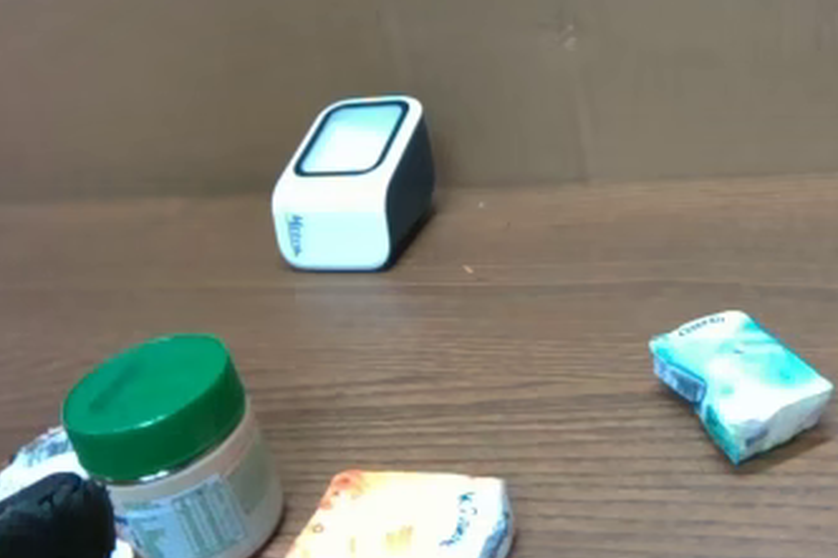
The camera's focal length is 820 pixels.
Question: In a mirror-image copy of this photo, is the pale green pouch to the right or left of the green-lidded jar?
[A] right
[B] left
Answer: B

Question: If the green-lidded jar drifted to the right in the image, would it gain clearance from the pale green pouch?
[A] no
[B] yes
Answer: A

